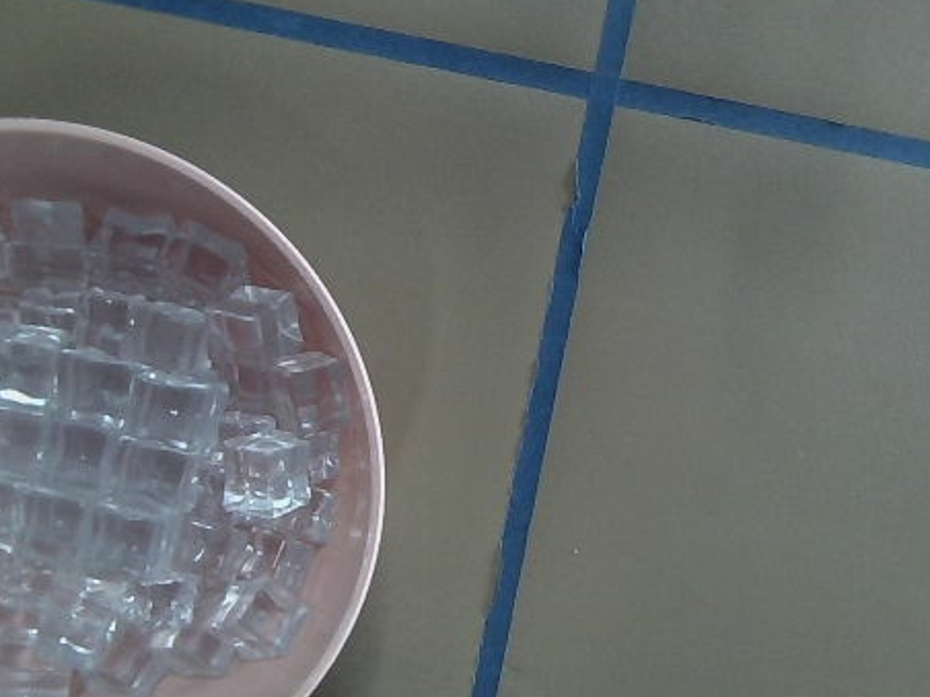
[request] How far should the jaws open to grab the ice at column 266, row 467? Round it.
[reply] 3 centimeters.
